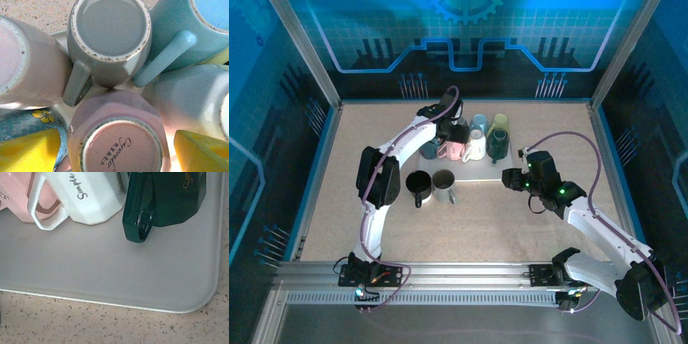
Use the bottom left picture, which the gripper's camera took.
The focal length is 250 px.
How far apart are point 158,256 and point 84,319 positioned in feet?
0.339

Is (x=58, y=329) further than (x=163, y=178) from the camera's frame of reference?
Yes

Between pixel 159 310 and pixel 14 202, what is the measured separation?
0.677 ft

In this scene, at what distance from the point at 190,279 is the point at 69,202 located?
0.149m

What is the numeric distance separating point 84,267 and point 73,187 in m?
0.088

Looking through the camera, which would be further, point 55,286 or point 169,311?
point 55,286

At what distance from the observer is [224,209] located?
27.7 centimetres

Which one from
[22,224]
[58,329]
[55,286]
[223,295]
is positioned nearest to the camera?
[223,295]

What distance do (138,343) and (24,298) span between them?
0.146 m

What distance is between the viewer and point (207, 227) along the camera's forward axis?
0.886 ft

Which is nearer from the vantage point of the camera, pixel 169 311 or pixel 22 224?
pixel 169 311

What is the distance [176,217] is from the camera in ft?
0.882

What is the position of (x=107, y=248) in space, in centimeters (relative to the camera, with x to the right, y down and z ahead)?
(-0.8, -1.1, 29.2)

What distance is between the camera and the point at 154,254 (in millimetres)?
274

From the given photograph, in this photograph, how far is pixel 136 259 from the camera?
10.89 inches

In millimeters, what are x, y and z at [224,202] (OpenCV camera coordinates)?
(117, -58, 280)

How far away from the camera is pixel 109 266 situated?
28.2 cm

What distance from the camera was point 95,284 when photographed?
0.911ft

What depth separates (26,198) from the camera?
0.969 ft

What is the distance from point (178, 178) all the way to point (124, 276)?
0.108 metres

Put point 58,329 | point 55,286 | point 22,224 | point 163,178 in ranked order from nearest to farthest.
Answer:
1. point 163,178
2. point 58,329
3. point 55,286
4. point 22,224

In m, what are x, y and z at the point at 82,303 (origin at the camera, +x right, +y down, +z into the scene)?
(-0.035, 0.050, 0.275)

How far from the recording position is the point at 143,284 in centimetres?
26.3
